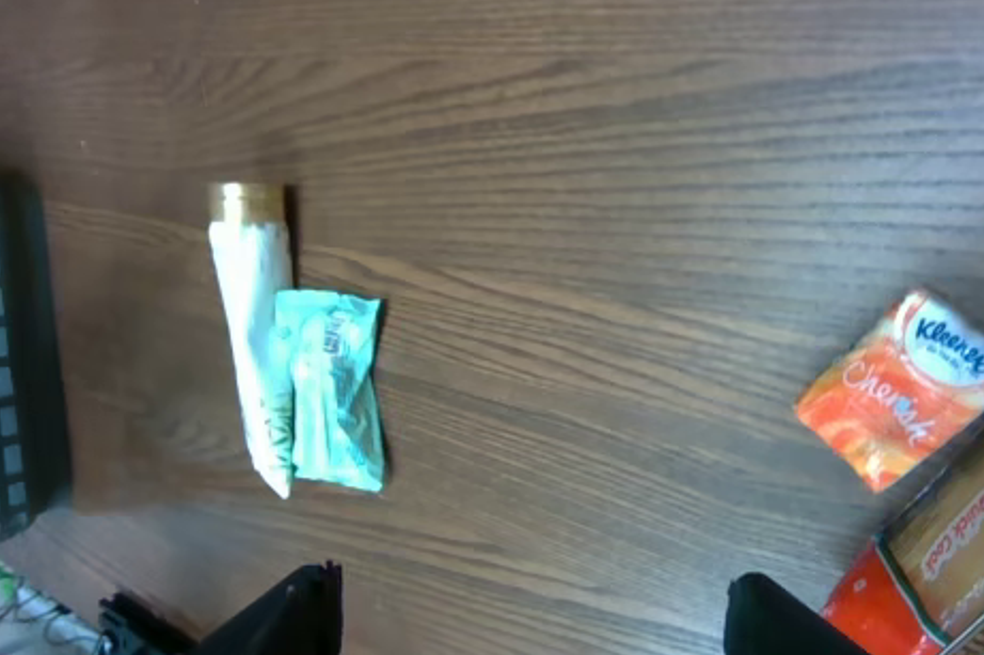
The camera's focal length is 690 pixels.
<question>To nudge the gold cap located at <246, 203> with the gripper, which way should the gripper head, right or left, from the camera's view?</question>
<answer>Left.</answer>
<question>Trimming one side off the image so that the teal packet located at <325, 321> stays in, which side goes, the left or right?</question>
<answer>Right.</answer>
<question>Reading the image from its top edge downward, does the gold cap located at <246, 203> come before the teal packet located at <325, 321>?</question>
<answer>Yes.</answer>
